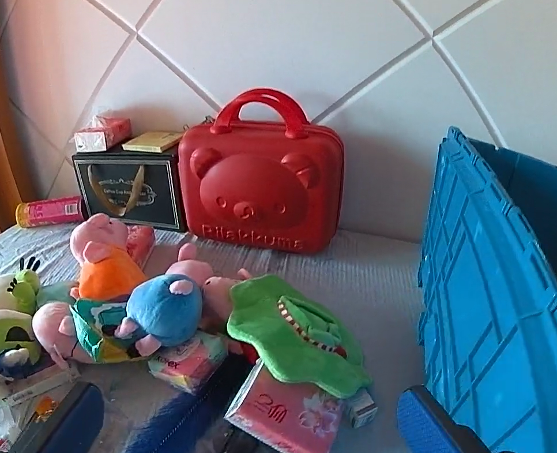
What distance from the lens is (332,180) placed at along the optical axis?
605 millimetres

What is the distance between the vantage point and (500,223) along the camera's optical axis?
0.844ft

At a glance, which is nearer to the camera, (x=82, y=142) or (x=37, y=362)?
(x=37, y=362)

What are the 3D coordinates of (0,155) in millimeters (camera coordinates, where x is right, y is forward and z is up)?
(-781, 781, 244)

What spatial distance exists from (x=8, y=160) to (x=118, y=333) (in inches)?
30.06

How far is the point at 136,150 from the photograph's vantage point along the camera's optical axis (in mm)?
691

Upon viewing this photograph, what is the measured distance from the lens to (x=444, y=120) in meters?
0.63

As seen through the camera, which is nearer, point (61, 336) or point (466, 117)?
point (61, 336)

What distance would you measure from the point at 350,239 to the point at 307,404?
17.87 inches

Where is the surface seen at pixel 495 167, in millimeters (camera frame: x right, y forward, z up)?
(333, 472, 104)

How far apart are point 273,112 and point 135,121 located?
347 millimetres

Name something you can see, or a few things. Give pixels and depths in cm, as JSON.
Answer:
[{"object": "red bear case", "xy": [263, 188], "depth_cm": 60.6}, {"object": "black gift box", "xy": [127, 191], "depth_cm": 73.4}, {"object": "blue plastic crate", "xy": [508, 332], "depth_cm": 18.5}]

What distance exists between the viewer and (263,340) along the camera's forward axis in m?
0.37

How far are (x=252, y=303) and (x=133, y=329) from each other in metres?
0.16

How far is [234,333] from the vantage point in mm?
385

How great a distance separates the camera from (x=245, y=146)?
59.6 cm

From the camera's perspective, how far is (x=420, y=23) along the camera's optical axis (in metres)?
0.55

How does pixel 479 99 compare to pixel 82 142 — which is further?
pixel 82 142
